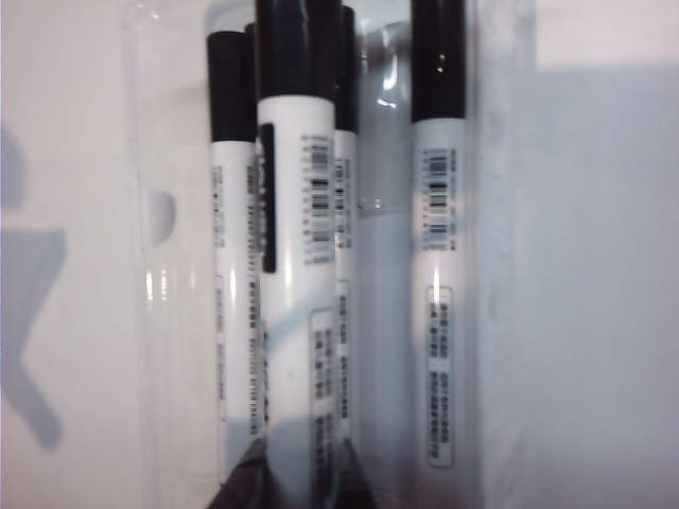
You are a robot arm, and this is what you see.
Q: How far does the camera sit from pixel column 202, row 406, in centimeters?
A: 17.1
Q: need distance pixel column 202, row 406 to pixel column 450, row 353
Use centimeters.
A: 10.0
Q: For my depth test, please say which of pixel column 166, row 492 and pixel column 450, row 353 is the farther object.
A: pixel column 166, row 492
